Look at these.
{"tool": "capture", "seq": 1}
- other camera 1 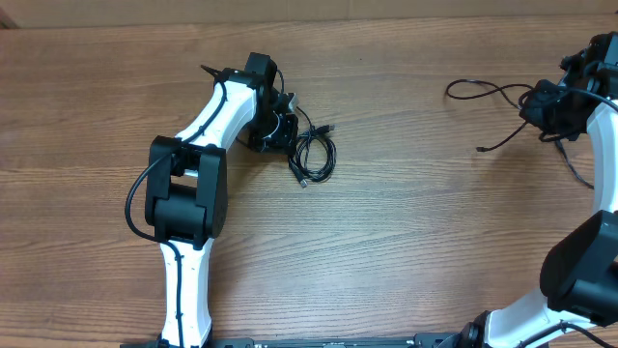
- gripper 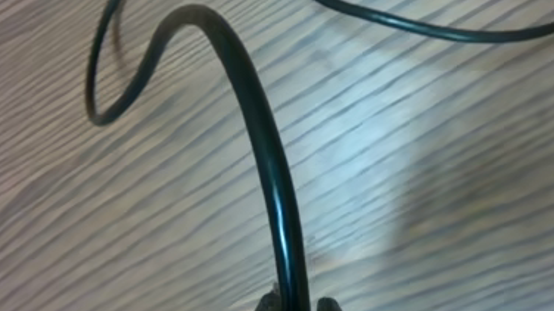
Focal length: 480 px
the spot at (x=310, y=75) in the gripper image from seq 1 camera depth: 24 centimeters
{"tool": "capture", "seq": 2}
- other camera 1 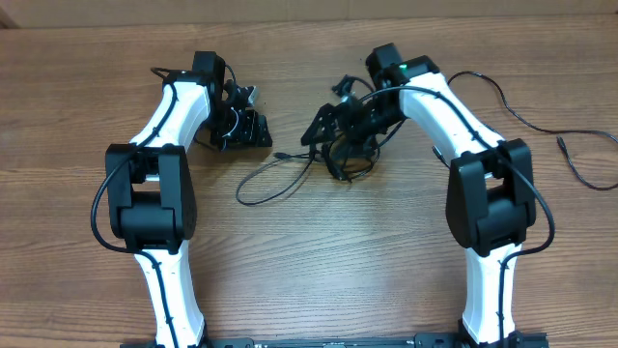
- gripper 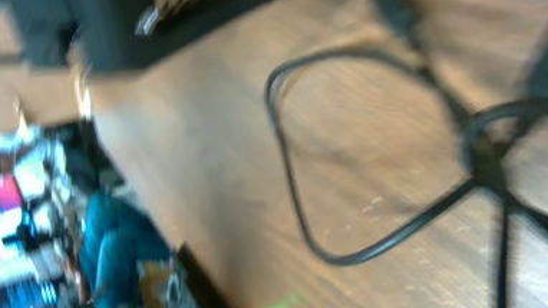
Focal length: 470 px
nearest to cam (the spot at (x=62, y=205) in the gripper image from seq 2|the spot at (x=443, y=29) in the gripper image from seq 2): The spot at (x=443, y=29) in the gripper image from seq 2
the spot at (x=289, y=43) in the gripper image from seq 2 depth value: 26 centimeters
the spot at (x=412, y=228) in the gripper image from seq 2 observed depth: 22 centimeters
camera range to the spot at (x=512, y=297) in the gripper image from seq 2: 18 centimeters
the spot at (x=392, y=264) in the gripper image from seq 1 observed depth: 24 centimeters
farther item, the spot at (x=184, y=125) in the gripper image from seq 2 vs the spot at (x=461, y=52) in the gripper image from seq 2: The spot at (x=184, y=125) in the gripper image from seq 2
